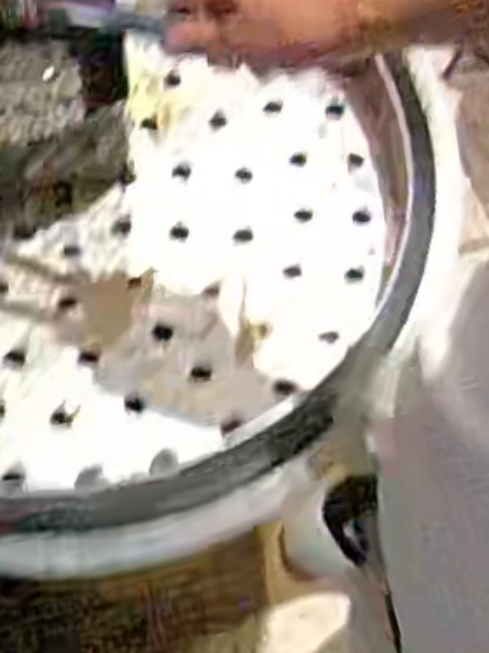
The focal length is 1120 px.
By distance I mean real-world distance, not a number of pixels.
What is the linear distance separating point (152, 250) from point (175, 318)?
0.228 ft

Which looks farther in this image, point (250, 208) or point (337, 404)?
point (250, 208)

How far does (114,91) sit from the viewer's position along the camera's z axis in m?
1.01

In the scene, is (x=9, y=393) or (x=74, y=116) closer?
(x=9, y=393)

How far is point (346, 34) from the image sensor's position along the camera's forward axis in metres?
0.63

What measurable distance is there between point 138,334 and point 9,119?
24.3 centimetres

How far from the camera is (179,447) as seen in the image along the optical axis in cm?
84.7

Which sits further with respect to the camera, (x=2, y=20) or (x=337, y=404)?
(x=2, y=20)

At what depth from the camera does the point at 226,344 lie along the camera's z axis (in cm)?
91.4

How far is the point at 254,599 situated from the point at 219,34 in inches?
36.87

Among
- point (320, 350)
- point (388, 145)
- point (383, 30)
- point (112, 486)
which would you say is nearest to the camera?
point (383, 30)

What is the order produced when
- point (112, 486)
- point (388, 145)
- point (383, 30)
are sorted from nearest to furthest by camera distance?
point (383, 30)
point (112, 486)
point (388, 145)

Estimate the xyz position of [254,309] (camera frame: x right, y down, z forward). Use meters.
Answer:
(0.008, -0.015, 0.930)

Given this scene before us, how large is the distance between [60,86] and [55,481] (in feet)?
1.21

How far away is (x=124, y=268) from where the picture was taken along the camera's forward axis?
0.95 metres

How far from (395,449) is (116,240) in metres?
0.39

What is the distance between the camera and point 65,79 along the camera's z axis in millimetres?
1004

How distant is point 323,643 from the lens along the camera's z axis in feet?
4.89

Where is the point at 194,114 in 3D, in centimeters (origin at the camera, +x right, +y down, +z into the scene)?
(-4.6, -19.6, 102.0)

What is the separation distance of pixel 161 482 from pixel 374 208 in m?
0.32

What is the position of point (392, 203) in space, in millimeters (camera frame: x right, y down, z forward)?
(129, -108, 980)

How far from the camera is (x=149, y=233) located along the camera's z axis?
967 mm

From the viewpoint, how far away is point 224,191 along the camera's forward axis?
39.12 inches
